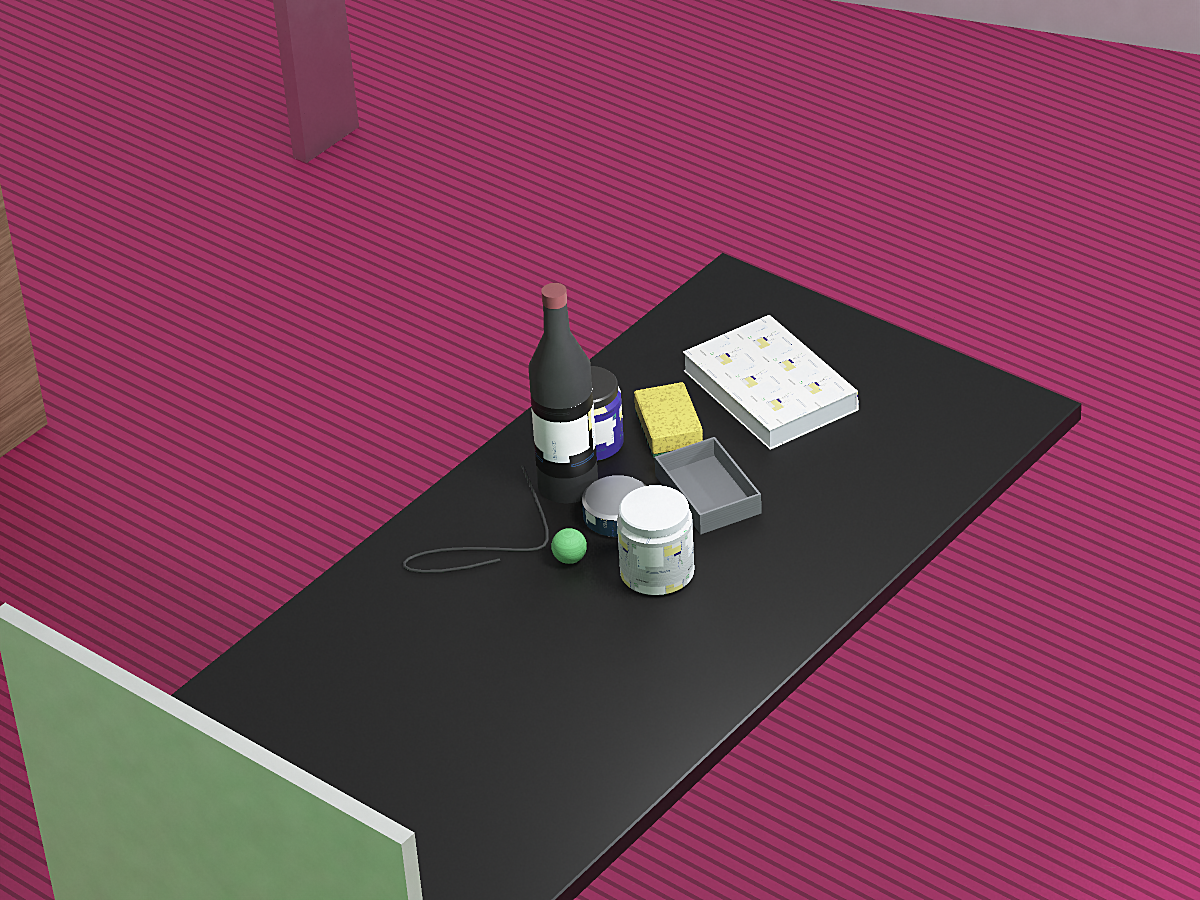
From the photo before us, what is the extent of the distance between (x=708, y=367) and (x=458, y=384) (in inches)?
62.97

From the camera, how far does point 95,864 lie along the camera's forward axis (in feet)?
12.624

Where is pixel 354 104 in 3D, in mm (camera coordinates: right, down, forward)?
(-471, -663, 6508)

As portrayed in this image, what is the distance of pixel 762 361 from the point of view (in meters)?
4.362

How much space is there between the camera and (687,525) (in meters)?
4.031

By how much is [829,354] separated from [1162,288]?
1.758 m

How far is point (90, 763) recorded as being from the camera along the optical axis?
3.722 metres

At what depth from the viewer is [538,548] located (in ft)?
13.594

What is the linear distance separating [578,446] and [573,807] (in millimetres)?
541

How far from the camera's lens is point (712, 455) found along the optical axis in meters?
4.263

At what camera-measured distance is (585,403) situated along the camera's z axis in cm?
413.0

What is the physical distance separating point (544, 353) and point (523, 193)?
229.1 centimetres

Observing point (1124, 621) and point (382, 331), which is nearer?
point (1124, 621)

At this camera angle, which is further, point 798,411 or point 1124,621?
point 1124,621

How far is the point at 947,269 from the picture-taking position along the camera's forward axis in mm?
6099

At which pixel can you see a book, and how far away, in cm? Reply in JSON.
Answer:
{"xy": [770, 381], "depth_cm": 432.9}

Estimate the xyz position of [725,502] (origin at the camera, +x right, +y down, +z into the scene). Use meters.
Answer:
(0.155, 0.065, 4.193)

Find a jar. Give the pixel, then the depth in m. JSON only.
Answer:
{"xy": [655, 540], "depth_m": 4.012}

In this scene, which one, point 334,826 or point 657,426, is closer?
point 334,826
